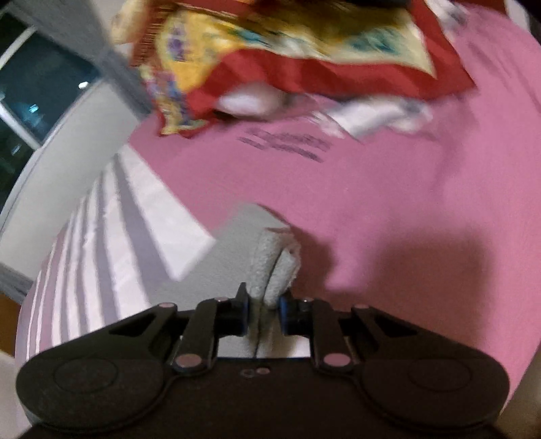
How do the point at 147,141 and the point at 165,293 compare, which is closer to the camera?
the point at 165,293
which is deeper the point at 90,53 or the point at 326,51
the point at 90,53
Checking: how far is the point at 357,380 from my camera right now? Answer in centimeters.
about 4.9 centimeters
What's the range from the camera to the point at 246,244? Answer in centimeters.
about 22.8 centimeters
